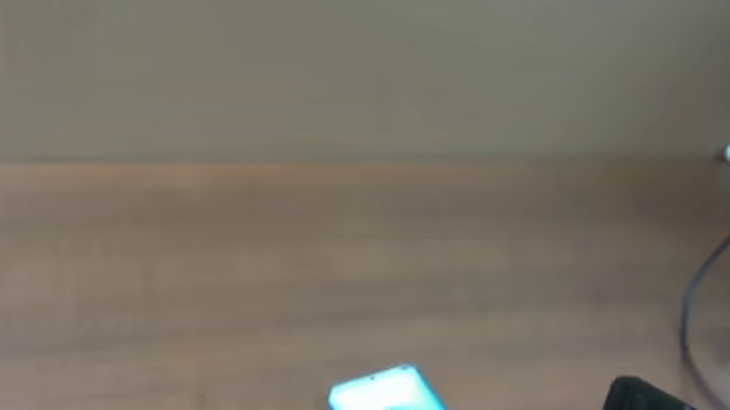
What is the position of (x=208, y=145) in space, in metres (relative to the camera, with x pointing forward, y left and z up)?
(0.627, 0.155, 0.058)

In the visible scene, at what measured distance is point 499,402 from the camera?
18.11 inches

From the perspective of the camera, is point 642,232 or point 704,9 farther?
point 704,9

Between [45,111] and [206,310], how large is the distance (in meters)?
0.25

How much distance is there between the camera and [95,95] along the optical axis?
0.56 meters

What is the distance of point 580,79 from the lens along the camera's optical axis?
0.73 meters

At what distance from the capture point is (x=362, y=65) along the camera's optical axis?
63.2 cm

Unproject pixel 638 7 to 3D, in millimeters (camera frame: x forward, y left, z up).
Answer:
(700, -282, 207)

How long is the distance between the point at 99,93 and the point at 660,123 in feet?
2.10

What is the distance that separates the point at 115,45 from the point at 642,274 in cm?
51.3

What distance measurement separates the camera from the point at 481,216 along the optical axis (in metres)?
0.65

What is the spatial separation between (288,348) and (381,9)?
0.33 meters

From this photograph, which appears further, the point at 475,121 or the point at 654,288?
the point at 475,121

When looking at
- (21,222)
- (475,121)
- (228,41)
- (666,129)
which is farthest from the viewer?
(666,129)

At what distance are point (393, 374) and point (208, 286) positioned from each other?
15.3 cm

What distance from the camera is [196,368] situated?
426mm

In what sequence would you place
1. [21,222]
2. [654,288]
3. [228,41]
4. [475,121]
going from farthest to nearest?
[475,121]
[654,288]
[228,41]
[21,222]

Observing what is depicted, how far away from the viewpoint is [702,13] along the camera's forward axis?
73.4 centimetres

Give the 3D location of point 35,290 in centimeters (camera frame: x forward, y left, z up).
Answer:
(44.8, 23.7, -6.2)

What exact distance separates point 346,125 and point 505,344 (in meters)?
0.28

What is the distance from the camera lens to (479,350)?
0.50 m

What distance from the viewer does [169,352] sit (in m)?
0.43
